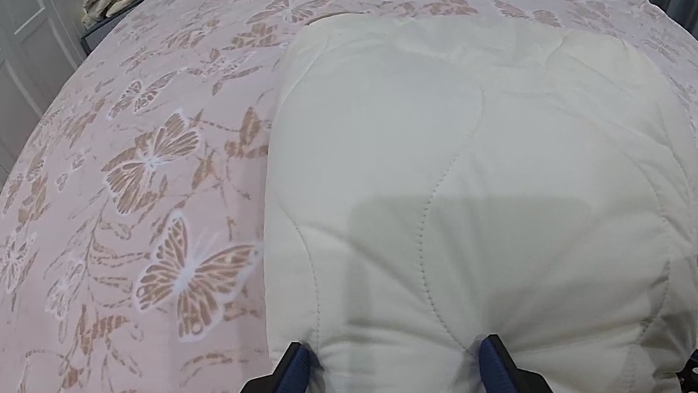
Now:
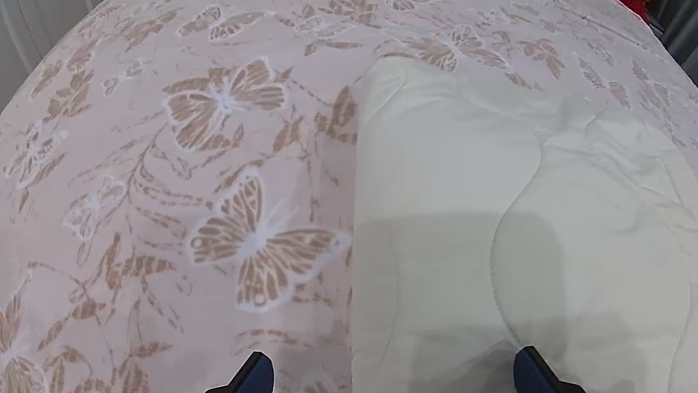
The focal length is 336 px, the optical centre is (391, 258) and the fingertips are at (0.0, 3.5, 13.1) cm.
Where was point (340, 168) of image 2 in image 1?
[250, 183]
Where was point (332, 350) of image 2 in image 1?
[265, 359]
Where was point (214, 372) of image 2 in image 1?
out of view
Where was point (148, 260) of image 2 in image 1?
[108, 320]
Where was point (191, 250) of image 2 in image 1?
[138, 300]
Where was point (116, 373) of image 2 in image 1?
out of view
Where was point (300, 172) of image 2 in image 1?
[216, 199]
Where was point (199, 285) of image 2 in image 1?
[148, 329]
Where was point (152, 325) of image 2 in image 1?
[118, 376]
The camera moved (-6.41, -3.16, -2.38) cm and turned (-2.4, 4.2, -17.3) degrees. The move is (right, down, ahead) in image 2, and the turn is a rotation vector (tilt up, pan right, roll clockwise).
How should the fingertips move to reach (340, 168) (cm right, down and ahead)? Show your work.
In image 1: (250, 183)
Lens distortion: too large to triangulate
Depth ≈ 25.9 cm
Right of the camera ≈ -4.0 cm
Down from the camera ≈ -7.2 cm
From the fingertips = (right, down, depth) - fingertips = (-4.0, -7.2, 25.9) - (0.0, 3.5, 13.1) = (-4.0, -10.7, 12.8) cm
Would closing now pinch that exact spot? no
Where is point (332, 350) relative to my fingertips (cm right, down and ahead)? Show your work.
In image 1: (265, 359)
Lens distortion: too large to triangulate
Depth ≈ 20.2 cm
Right of the camera ≈ -3.7 cm
Down from the camera ≈ 5.7 cm
From the fingertips = (right, down, depth) - fingertips = (-3.7, 5.7, 20.2) - (0.0, 3.5, 13.1) = (-3.7, 2.2, 7.1) cm
Would closing now pinch that exact spot? no
